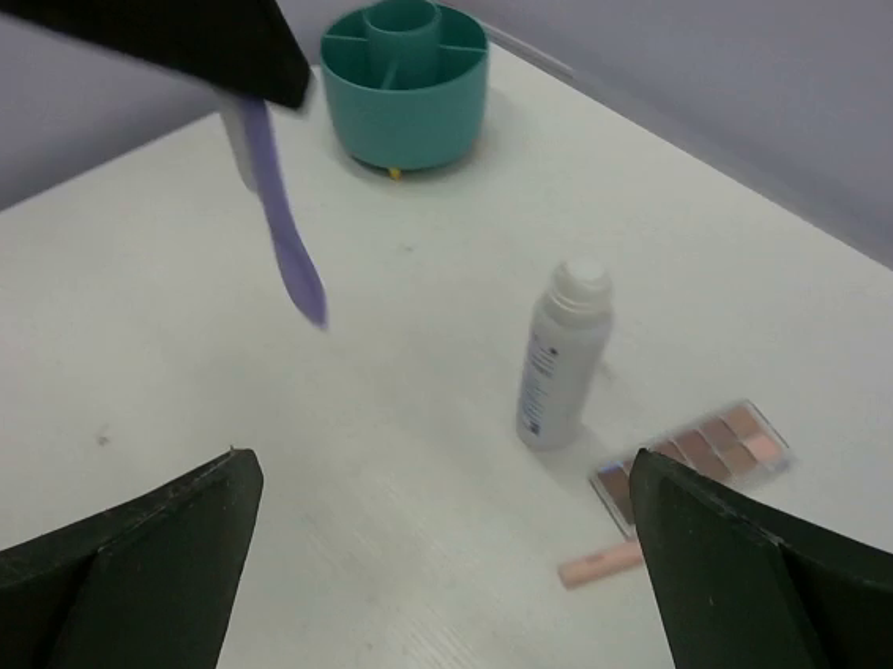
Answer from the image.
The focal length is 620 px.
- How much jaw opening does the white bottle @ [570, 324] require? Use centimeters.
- 3.8 centimetres
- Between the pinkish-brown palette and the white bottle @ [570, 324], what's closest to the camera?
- The white bottle
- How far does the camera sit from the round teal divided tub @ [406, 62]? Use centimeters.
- 51.3 centimetres
